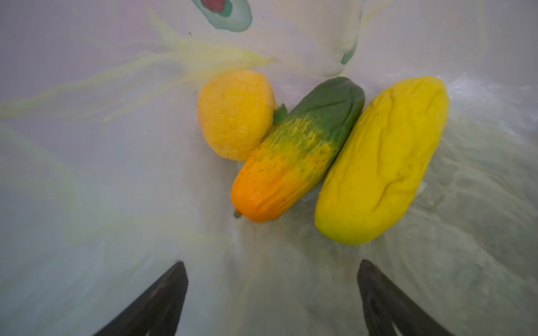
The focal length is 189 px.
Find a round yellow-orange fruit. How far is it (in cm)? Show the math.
Position in the image: (235, 115)
Opposite edges: (208, 141), (266, 78)
Apparent span = √((266 - 208)² + (141 - 78)²) = 86 px
Physical span ≈ 6.1 cm
Depth = focal length · physical span / apparent span = 189 · 6.1 / 86 = 13.4 cm
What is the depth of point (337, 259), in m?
0.12
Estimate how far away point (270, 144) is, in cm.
12.2
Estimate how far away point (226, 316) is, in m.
0.13
